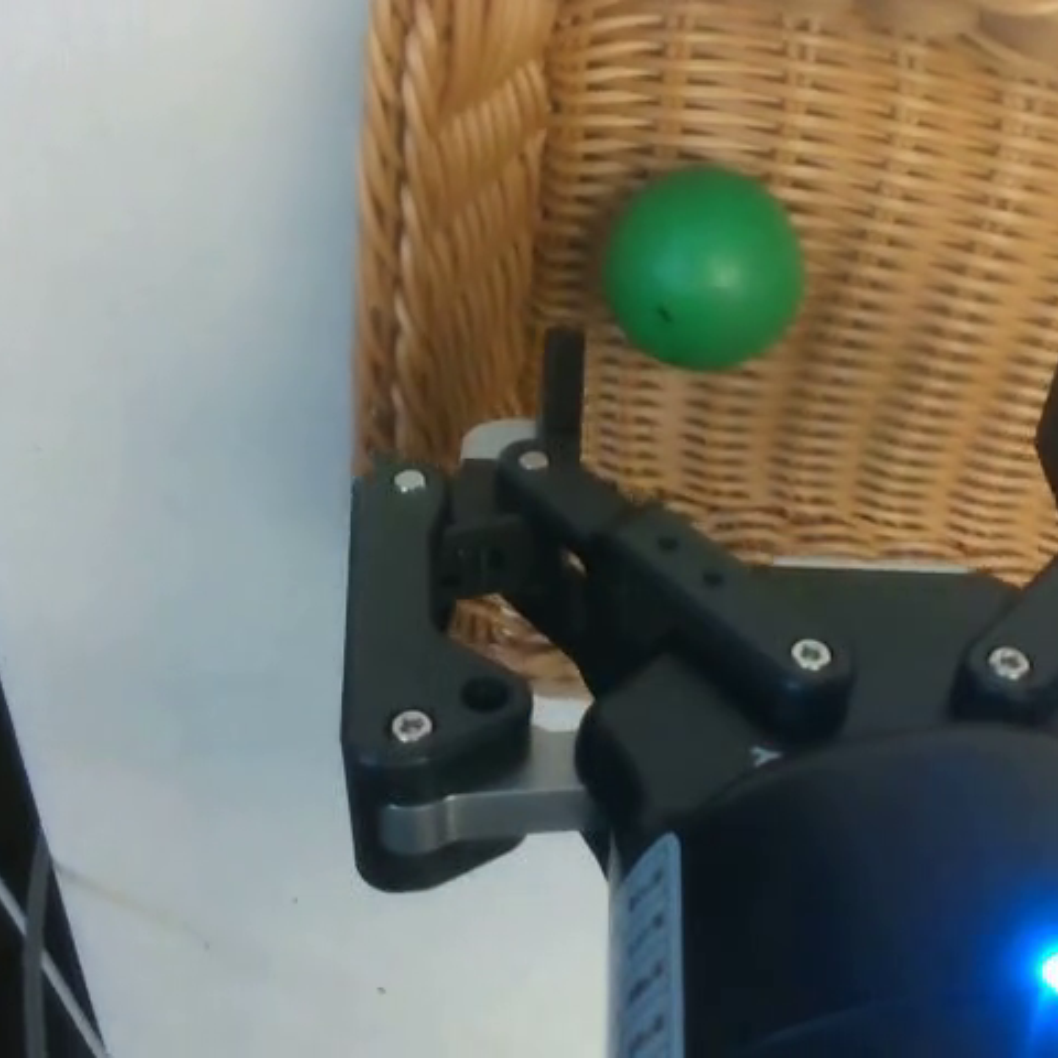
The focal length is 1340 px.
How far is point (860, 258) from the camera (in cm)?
31.5
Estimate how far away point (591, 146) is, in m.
0.30
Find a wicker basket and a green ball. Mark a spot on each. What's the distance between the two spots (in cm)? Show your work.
Wicker basket: at (1015, 181), depth: about 30.4 cm
Green ball: at (702, 265), depth: about 27.7 cm
Difference across the image: about 7.6 cm
Depth difference = 30.4 - 27.7 = 2.7 cm
Total distance = sqrt(difference across the image^2 + depth difference^2) = sqrt(7.6^2 + 2.7^2) = 8.1 cm
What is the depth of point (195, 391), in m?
0.36
